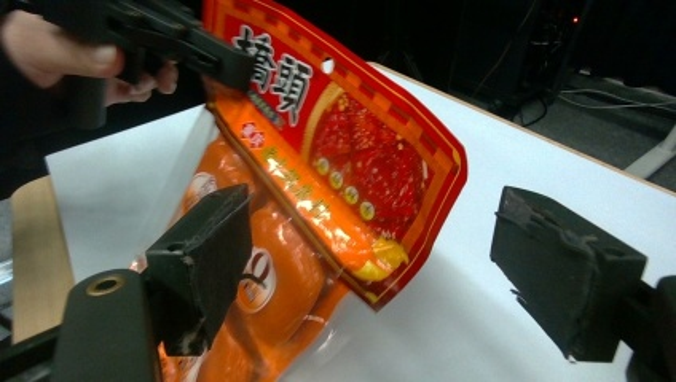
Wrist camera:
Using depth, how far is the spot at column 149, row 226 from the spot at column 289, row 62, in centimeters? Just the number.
25.3
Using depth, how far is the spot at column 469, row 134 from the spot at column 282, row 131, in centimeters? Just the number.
31.5
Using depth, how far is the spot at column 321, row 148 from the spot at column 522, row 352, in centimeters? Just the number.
20.0
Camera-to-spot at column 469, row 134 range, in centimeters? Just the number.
44.1
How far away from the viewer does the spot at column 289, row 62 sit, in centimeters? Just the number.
18.7
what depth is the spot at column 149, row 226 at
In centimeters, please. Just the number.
34.8
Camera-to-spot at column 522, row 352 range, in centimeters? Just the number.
23.9
